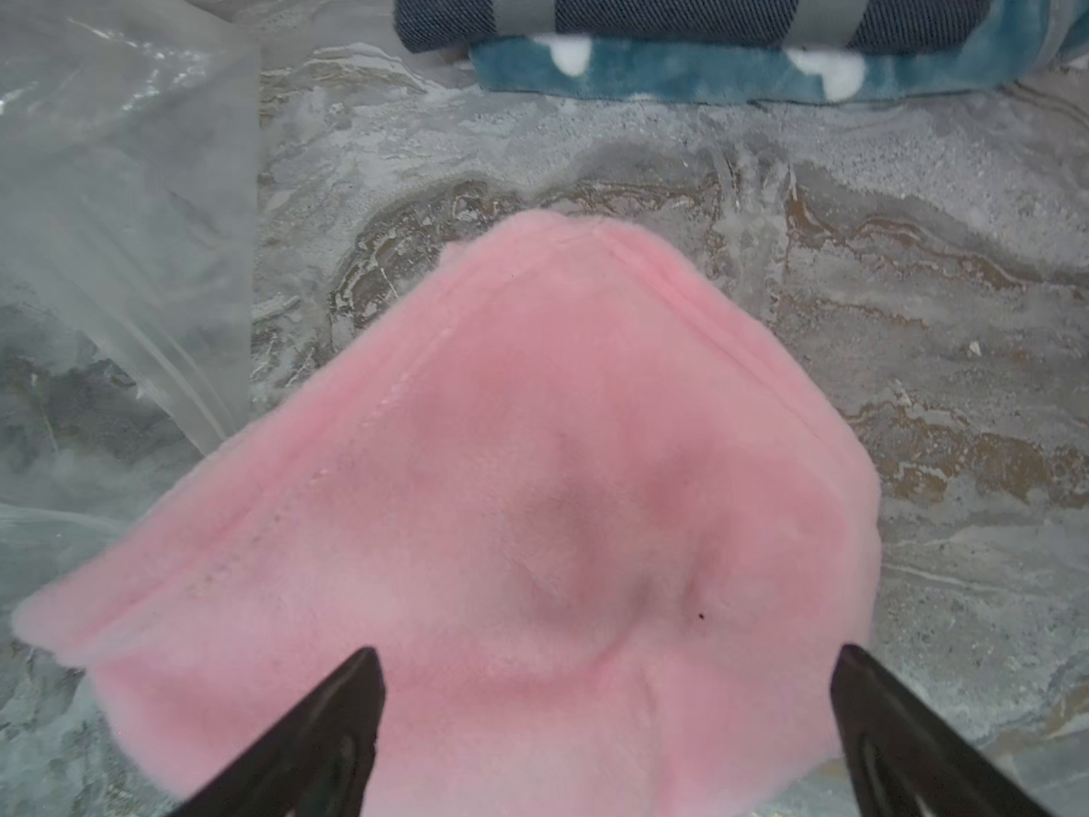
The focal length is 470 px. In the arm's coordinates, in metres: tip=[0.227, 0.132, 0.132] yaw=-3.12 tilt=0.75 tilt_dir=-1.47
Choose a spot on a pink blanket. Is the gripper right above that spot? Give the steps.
Pink blanket: at (511, 500)
Where the gripper would land: (631, 627)
Offset right in the picture ~ -0.041 m
Offset up in the picture ~ 0.038 m
Picture right, in the arm's axes = (cos(yaw), sin(yaw)) = (cos(-3.12), sin(-3.12)) = (-1.000, -0.022)
Picture up, in the arm's axes = (-sin(yaw), cos(yaw)) = (0.022, -1.000)
Move = offset right * picture right + offset up * picture up = -0.041 * (-1.000, -0.022) + 0.038 * (0.022, -1.000) = (0.042, -0.037) m
New position = tip + move = (0.227, 0.132) + (0.042, -0.037) = (0.269, 0.095) m
Distance to move = sqrt(0.042**2 + (-0.037)**2) = 0.056 m
Lined up (within 0.02 m)? 0.056 >= 0.02, so no
